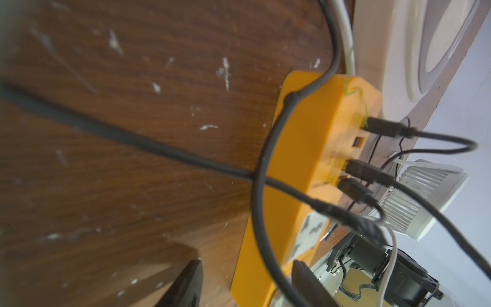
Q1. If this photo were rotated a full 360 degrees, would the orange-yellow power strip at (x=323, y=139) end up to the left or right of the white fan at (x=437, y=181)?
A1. Left.

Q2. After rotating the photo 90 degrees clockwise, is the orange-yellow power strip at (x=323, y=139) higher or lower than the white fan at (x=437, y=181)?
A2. Higher.

